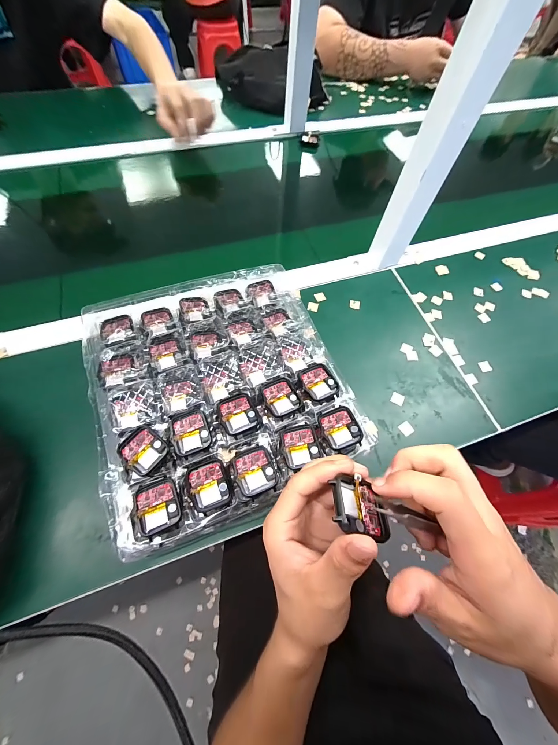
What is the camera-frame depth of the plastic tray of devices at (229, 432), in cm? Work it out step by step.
Opposite edges: (108, 529), (377, 431)
Real span across the line of sight ≈ 32.9 cm
Apparent span = √((377 − 108)² + (529 − 431)²) = 286 px
Focal length ≈ 280 px
Distance = focal length × real span / apparent span = 280 × 32.9 / 286 = 32.2 cm
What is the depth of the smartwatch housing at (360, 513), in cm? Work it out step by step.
Opposite edges: (343, 474), (377, 544)
Real span across the line of sight ≈ 5.1 cm
Apparent span = √((377 − 343)² + (544 − 474)²) = 78 px
Distance = focal length × real span / apparent span = 280 × 5.1 / 78 = 18.3 cm
